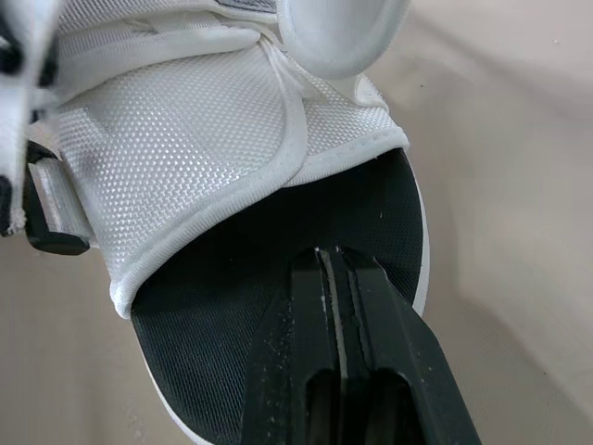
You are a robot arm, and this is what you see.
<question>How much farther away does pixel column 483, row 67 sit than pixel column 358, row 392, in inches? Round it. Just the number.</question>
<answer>4</answer>
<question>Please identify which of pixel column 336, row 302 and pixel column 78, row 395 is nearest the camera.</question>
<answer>pixel column 336, row 302</answer>
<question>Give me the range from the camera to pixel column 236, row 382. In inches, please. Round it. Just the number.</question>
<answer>3</answer>
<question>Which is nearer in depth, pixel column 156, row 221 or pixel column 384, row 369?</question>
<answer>pixel column 384, row 369</answer>
